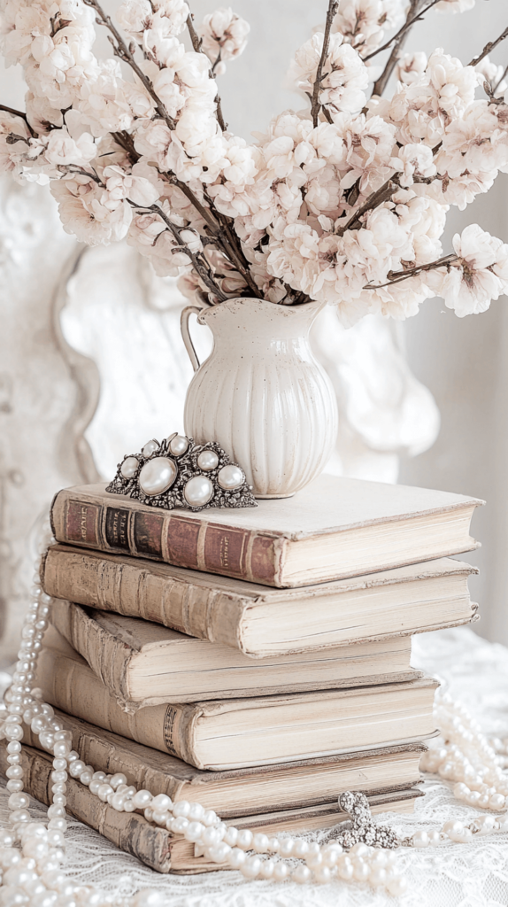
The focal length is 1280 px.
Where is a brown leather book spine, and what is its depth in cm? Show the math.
Position in the image: (168, 538)
Endpoints: (52, 514), (280, 561)
Apparent size = sqrt((280 - 52)^2 + (561 - 514)^2) = 233 px
Real size ≈ 11.7 cm
Depth = focal length * real size / apparent size = 1280 * 11.7 / 233 = 64.3 cm
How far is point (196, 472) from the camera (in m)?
0.66
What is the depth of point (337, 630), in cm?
62.7
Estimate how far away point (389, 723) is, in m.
0.67
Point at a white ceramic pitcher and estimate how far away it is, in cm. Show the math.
Position in the image: (263, 392)
Endpoints: (234, 300), (294, 492)
Apparent size = sqrt((294 - 234)^2 + (492 - 300)^2) = 201 px
Real size ≈ 10.8 cm
Depth = focal length * real size / apparent size = 1280 * 10.8 / 201 = 68.8 cm
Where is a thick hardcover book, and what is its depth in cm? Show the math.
Position in the image: (266, 607)
Endpoints: (45, 589), (473, 614)
Apparent size = sqrt((473 - 45)^2 + (614 - 589)^2) = 429 px
Real size ≈ 21.2 cm
Depth = focal length * real size / apparent size = 1280 * 21.2 / 429 = 63.3 cm
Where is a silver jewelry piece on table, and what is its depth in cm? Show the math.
Position in the image: (182, 476)
Endpoints: (117, 469), (250, 486)
Apparent size = sqrt((250 - 117)^2 + (486 - 469)^2) = 134 px
Real size ≈ 7.0 cm
Depth = focal length * real size / apparent size = 1280 * 7.0 / 134 = 66.9 cm
